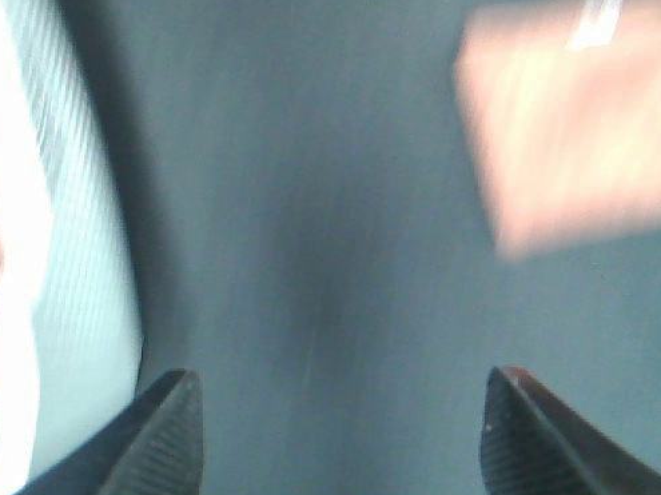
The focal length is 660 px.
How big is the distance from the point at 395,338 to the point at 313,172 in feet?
0.386

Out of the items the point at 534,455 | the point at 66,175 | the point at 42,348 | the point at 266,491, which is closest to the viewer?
the point at 534,455

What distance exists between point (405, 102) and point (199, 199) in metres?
0.147

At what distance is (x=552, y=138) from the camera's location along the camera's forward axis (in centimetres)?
42.9

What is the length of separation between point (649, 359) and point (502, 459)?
35.7 cm

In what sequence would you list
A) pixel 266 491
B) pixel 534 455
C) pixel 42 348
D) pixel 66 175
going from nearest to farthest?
pixel 534 455, pixel 42 348, pixel 66 175, pixel 266 491

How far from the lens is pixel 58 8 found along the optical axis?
426 millimetres

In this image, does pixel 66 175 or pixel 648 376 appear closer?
pixel 66 175

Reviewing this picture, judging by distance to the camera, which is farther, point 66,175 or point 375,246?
point 375,246

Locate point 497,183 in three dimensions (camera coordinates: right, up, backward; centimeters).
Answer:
(10.8, 4.2, -42.5)

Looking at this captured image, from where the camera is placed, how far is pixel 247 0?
0.431 m

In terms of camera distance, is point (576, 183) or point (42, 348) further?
point (576, 183)

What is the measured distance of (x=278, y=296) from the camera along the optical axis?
1.358 feet

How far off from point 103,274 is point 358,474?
0.632 ft

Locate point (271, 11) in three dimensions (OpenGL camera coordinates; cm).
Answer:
(-3.8, 15.4, -43.1)

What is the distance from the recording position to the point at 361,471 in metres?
0.406

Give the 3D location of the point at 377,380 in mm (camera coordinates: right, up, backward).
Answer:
(29, -83, -411)

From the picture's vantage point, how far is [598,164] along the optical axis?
42.9cm

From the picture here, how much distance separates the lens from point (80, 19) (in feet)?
1.399

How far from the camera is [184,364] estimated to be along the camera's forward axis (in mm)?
408

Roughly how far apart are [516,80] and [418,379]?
20.5 centimetres

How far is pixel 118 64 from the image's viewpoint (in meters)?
0.424

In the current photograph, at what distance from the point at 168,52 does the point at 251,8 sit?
0.199ft
